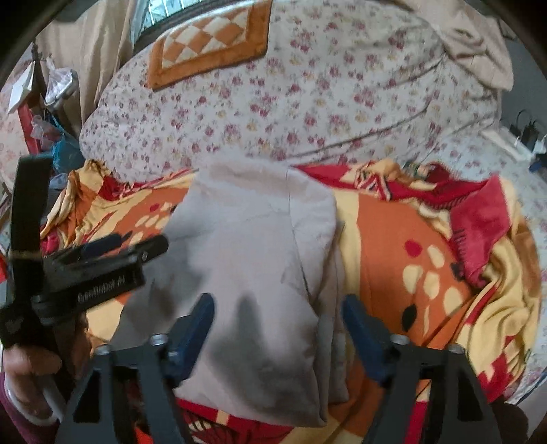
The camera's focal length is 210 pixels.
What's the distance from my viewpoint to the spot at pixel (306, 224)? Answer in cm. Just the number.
18.6
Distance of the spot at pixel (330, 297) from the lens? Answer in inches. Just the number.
6.2
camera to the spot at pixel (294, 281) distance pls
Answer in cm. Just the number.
14.2
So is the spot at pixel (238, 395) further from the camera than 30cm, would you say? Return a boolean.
False
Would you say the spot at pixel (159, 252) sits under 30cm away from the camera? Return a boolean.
True
